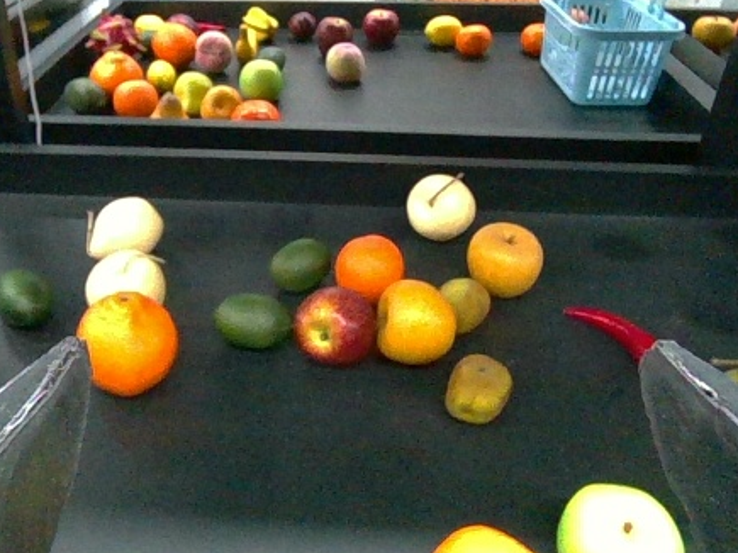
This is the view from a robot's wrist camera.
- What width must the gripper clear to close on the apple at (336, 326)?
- 83 millimetres
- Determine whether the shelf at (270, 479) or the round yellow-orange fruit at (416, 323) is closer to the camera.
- The shelf
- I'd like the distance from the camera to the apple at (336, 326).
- 675 millimetres
